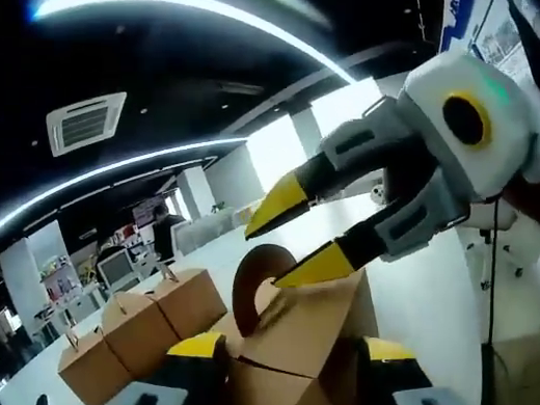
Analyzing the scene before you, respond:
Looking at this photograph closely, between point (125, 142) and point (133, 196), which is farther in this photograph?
point (133, 196)

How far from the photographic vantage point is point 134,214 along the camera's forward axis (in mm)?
2931

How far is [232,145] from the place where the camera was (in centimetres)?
554.6

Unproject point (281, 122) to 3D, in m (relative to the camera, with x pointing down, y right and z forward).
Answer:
(-1.898, 0.250, 4.907)

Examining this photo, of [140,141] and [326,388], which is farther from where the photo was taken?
[140,141]

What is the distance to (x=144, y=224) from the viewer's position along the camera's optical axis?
284.3 cm

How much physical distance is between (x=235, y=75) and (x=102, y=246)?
2.909 m

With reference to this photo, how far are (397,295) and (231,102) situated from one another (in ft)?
13.229

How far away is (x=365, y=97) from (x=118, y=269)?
189.80 inches

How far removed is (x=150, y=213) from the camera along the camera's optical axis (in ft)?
9.061

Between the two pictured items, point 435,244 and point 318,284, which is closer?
point 318,284

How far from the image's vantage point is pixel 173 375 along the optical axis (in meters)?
0.060

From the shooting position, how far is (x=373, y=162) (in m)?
0.124

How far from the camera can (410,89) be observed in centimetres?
9.4

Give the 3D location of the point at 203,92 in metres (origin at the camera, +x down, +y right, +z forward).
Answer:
(-1.692, -1.022, 2.934)

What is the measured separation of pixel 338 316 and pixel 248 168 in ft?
18.277

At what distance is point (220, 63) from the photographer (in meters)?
2.430

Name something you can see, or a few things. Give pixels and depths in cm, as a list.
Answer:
- white tabletop (426,304): 16.6 cm
